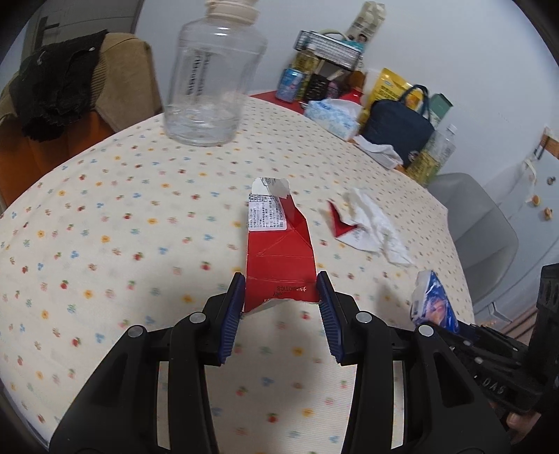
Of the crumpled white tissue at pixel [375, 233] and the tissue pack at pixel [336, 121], the tissue pack is taller.
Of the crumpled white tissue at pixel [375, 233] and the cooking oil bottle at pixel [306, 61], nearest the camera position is the crumpled white tissue.
